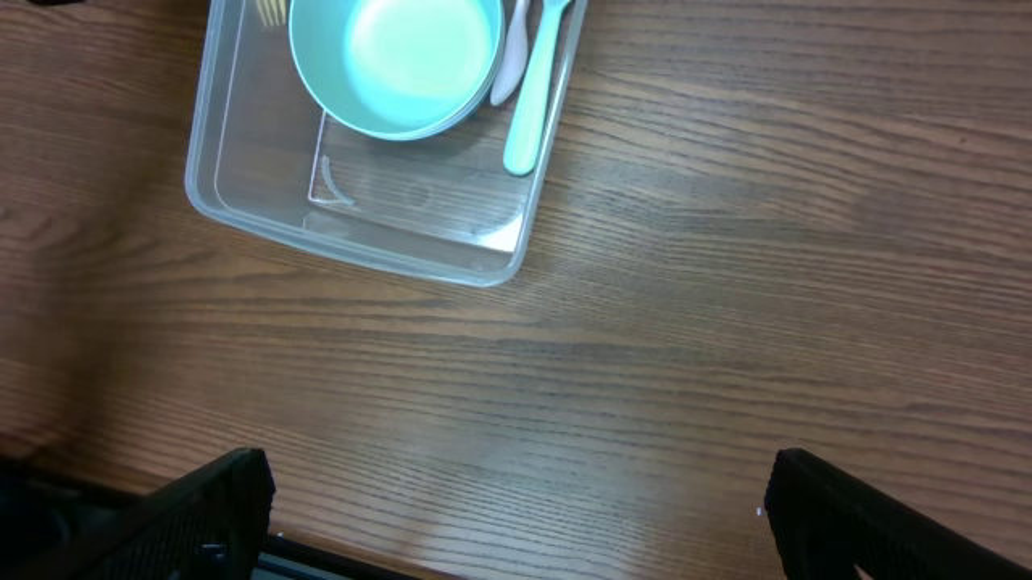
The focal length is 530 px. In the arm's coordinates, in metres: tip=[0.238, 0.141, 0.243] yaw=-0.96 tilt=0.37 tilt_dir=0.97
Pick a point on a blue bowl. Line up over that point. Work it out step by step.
Blue bowl: pixel (395, 57)
Going straight down, the gripper lands at: (564, 308)
Error right in the picture ≈ -0.108 m
Error up in the picture ≈ 0.161 m
Picture right, in the arm's axes = (cos(yaw), sin(yaw)) = (cos(-0.96), sin(-0.96)) = (0.574, -0.819)
Picture up, in the arm's axes = (-sin(yaw), cos(yaw)) = (0.819, 0.574)
Move = error right × picture right + error up × picture up = -0.108 × (0.574, -0.819) + 0.161 × (0.819, 0.574) = (0.070, 0.181) m
Goal = tip + move = (0.238, 0.141) + (0.070, 0.181) = (0.308, 0.322) m
Distance to move = √(0.070² + 0.181²) = 0.194 m
Lined up already (within 0.02 m)? 0.194 ≥ 0.02, so no
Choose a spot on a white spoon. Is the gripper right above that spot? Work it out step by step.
White spoon: pixel (513, 57)
Going straight down, the gripper lands at: (564, 308)
Error right in the picture ≈ -0.034 m
Error up in the picture ≈ 0.162 m
Picture right, in the arm's axes = (cos(yaw), sin(yaw)) = (cos(-0.96), sin(-0.96)) = (0.574, -0.819)
Picture up, in the arm's axes = (-sin(yaw), cos(yaw)) = (0.819, 0.574)
Move = error right × picture right + error up × picture up = -0.034 × (0.574, -0.819) + 0.162 × (0.819, 0.574) = (0.113, 0.121) m
Goal = tip + move = (0.238, 0.141) + (0.113, 0.121) = (0.351, 0.262) m
Distance to move = √(0.113² + 0.121²) = 0.166 m
Lined up (within 0.02 m)? 0.166 ≥ 0.02, so no
